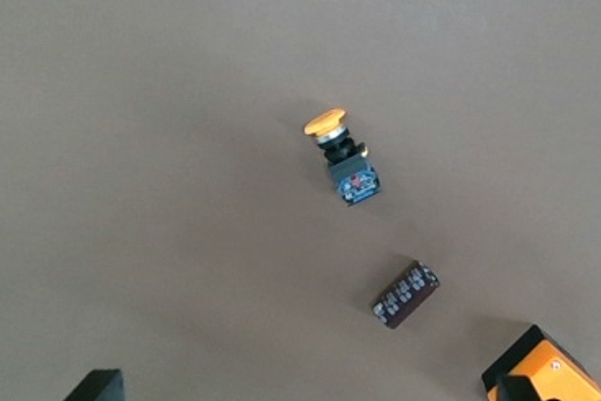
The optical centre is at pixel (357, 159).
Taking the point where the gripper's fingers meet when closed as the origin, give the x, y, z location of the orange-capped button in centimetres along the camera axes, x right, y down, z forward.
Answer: (-0.3, -6.4, 38.3)
